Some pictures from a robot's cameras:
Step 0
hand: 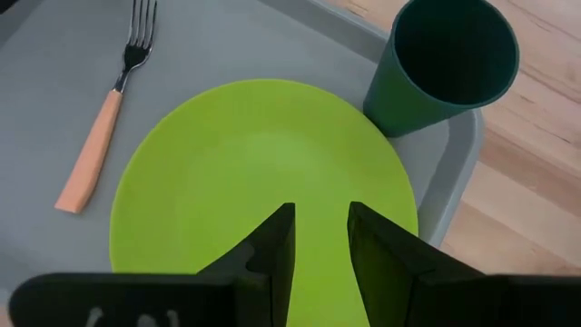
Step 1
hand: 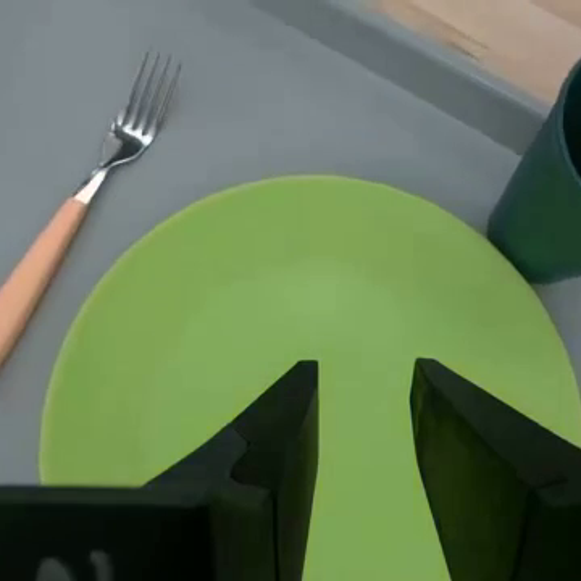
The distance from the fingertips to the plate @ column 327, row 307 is 15.4cm.
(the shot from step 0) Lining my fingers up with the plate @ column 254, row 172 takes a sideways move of 4.4cm to the left.
